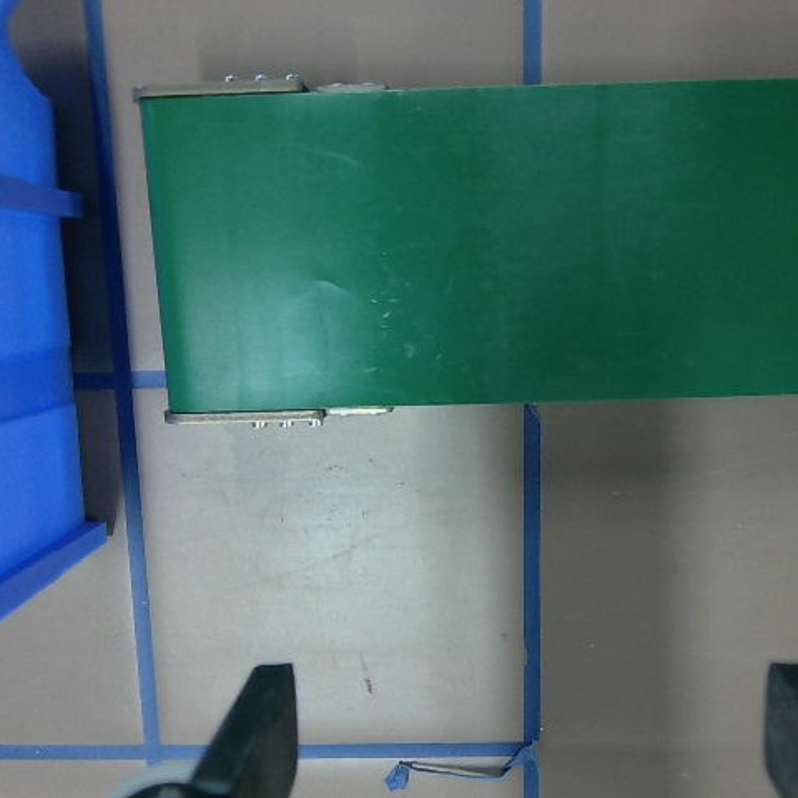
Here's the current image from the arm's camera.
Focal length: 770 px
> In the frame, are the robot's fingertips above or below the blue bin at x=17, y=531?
Below
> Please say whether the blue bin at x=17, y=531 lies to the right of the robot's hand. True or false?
False
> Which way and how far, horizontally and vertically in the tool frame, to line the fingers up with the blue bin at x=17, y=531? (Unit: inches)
Left by 9.7 inches / down by 1.3 inches
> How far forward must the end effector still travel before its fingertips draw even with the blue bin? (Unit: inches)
8.9 inches
